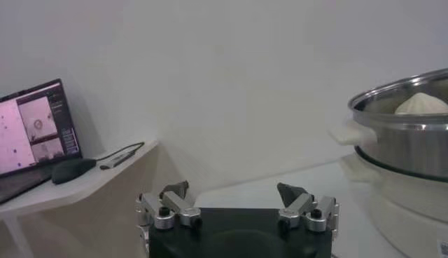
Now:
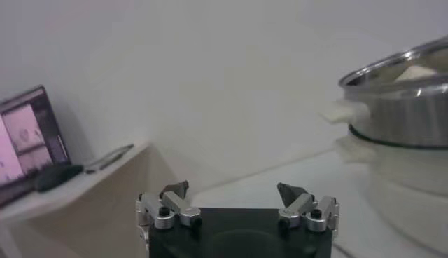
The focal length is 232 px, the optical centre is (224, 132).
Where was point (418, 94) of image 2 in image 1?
[422, 129]
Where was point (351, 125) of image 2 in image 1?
[357, 147]
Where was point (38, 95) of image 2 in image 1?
[55, 88]
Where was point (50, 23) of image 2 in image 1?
[70, 19]
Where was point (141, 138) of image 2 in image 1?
[151, 136]
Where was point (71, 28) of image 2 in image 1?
[90, 25]
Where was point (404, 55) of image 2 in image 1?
[412, 80]
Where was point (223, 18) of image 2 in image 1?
[239, 27]
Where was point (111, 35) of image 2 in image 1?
[129, 35]
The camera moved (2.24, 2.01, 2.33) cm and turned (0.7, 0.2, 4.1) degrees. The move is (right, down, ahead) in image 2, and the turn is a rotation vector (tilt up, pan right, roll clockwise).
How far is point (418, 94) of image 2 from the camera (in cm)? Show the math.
Same point in image 1: (422, 129)
Lens distortion: small
Without the rotation = (422, 129) rotated by (-0.7, -0.2, -4.1) degrees = (420, 118)
Disparity in y = 118 - 94 = 24 px
Pixels from centre = 118 - 132 = -14 px
Depth = (focal length × move down - pixels from centre × move ahead) / disparity = (232 × 2.01 - (-14) × 2.33) / 24 = (466.32 - (-32.62)) / 24 = 498.94 / 24 = 20.8 cm
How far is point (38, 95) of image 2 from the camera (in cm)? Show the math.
Same point in image 1: (55, 88)
Lens distortion: small
Without the rotation = (55, 88) rotated by (-0.7, -0.2, -4.1) degrees = (51, 103)
Disparity in x = 51 - 38 = 13 px
Pixels from centre = 51 - 224 = -173 px
Depth = (focal length × move right - pixels from centre × move ahead) / disparity = (232 × 2.24 - (-173) × 2.33) / 13 = (519.68 - (-403.09)) / 13 = 922.77 / 13 = 71.0 cm
